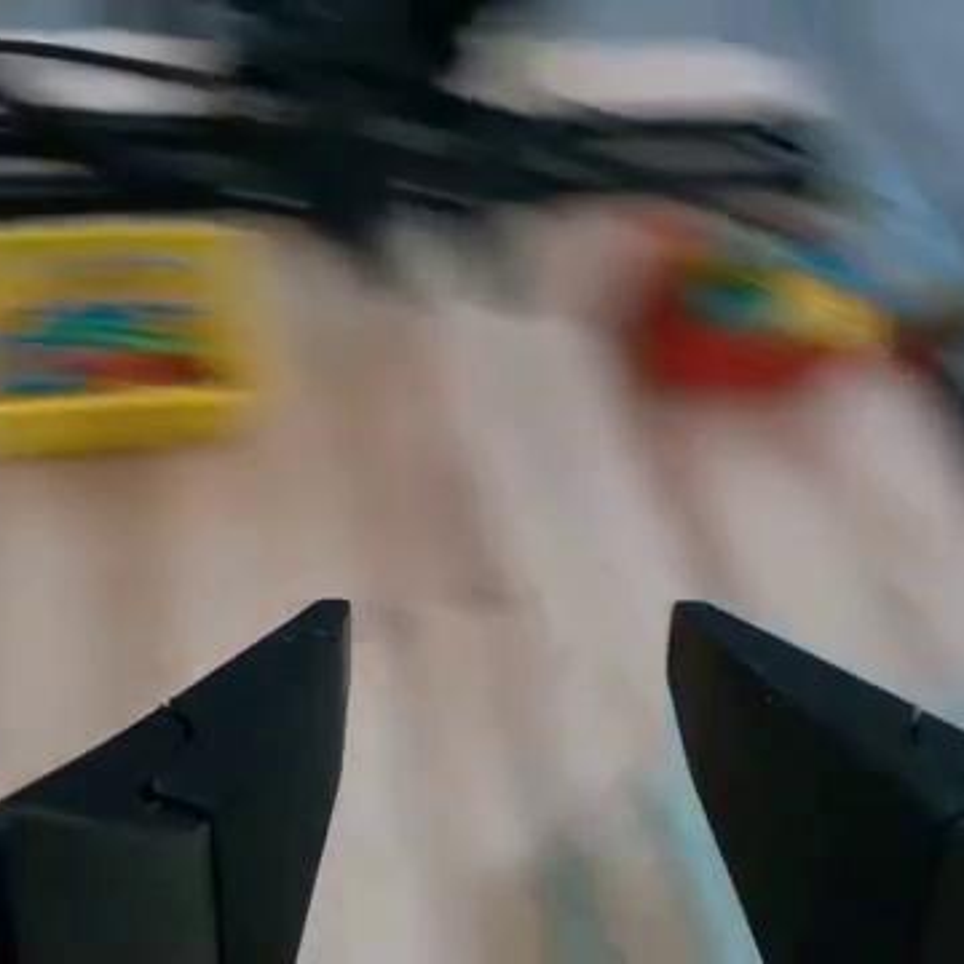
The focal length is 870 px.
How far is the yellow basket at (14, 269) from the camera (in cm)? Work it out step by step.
Physical span ~ 11.9 cm
Edge pixels: (89, 228), (89, 451)
Apparent span = 451 - 228 = 223 px
Depth = focal length * physical span / apparent span = 870 * 11.9 / 223 = 46.4 cm
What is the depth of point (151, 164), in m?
0.53
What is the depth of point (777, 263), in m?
0.48
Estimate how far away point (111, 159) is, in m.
0.51
